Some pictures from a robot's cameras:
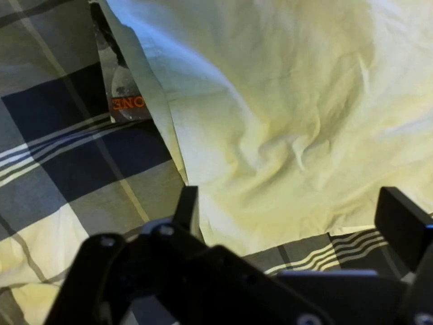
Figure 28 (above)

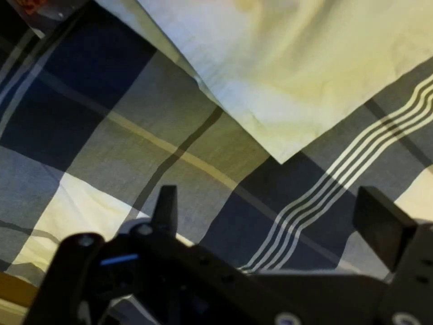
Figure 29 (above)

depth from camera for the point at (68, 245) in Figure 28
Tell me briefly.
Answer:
Depth: 44.1 centimetres.
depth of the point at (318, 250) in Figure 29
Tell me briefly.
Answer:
Looks like 40.1 centimetres.
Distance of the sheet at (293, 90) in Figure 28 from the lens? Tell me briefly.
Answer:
Estimated at 38.2 centimetres.
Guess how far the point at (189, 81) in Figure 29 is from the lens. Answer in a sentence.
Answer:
It's 28.5 centimetres away.
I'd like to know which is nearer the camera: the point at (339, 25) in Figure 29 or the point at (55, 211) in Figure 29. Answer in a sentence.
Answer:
The point at (339, 25) in Figure 29 is closest.
